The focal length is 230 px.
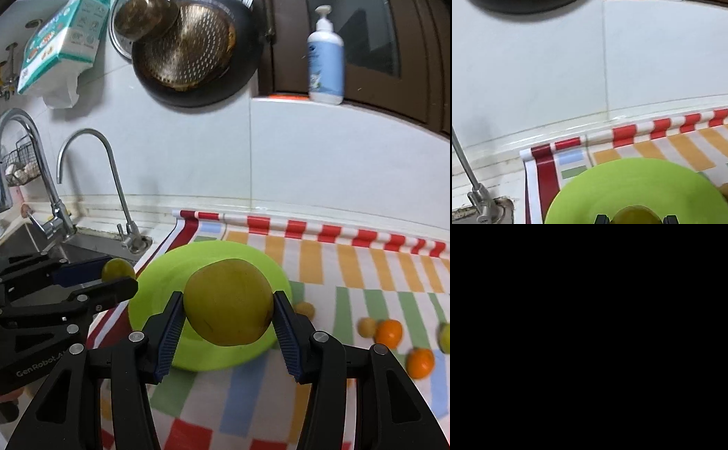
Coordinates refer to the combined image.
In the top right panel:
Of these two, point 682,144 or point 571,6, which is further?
point 682,144

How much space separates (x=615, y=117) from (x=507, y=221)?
0.807ft

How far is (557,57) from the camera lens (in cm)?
33.5

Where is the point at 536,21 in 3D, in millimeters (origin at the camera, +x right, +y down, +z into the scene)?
(-80, -131, 305)

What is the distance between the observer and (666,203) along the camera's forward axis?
0.853ft

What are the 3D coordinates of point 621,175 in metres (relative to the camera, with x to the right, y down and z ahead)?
(0.045, 0.089, 0.310)

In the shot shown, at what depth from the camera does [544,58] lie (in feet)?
1.09

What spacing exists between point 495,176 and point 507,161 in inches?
1.46

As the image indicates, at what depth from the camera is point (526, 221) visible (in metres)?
0.27

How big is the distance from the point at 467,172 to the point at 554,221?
5.26 inches

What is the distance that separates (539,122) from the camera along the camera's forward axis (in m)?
0.37

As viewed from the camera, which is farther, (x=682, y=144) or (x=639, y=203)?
(x=682, y=144)

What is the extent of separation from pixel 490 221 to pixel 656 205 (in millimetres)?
225

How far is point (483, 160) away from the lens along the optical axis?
0.35 metres

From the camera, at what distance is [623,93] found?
38.4 centimetres

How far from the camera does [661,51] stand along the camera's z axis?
1.195 feet

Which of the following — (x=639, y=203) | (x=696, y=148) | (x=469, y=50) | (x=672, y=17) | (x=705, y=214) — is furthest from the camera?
(x=696, y=148)
